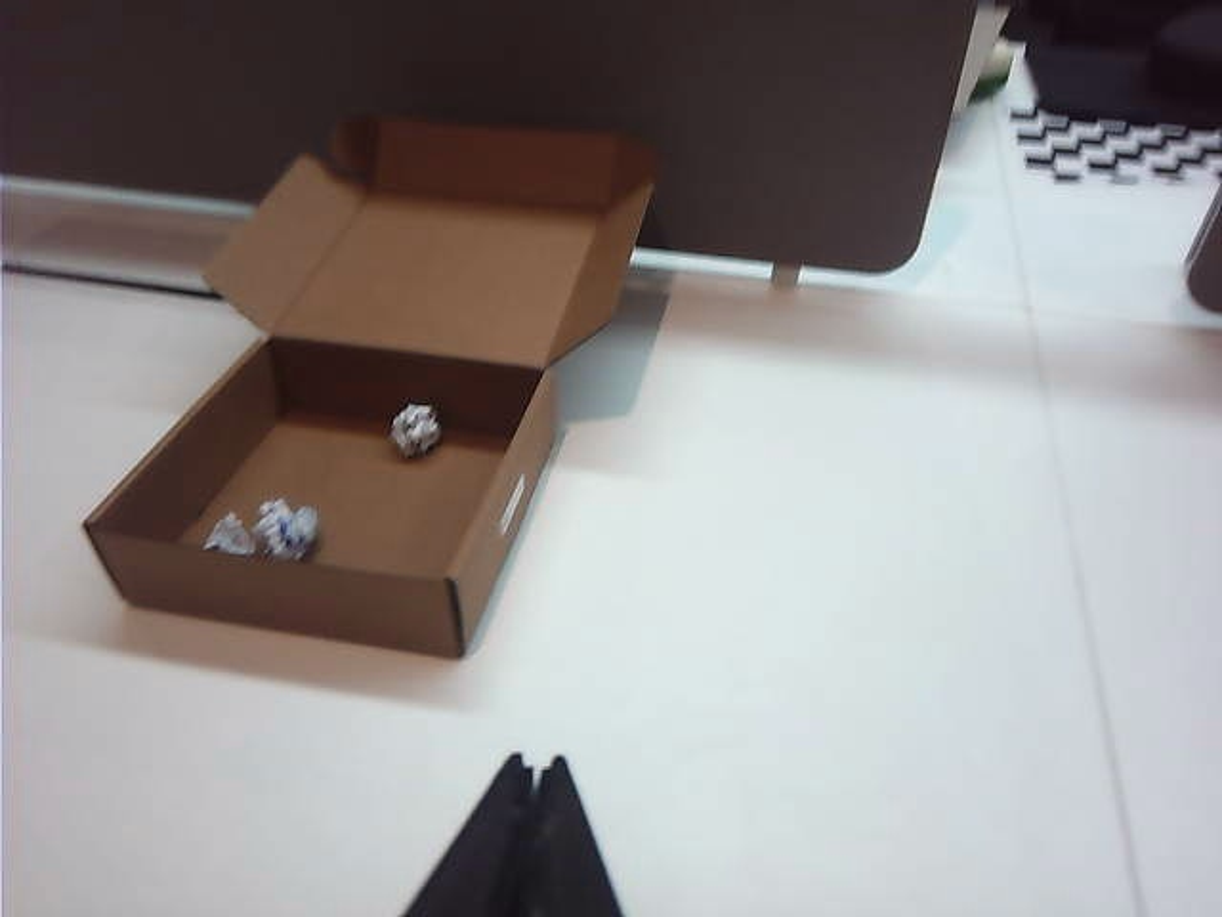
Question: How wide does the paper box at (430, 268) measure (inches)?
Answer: 9.3 in

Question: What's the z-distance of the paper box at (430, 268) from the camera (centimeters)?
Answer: About 64.6 cm.

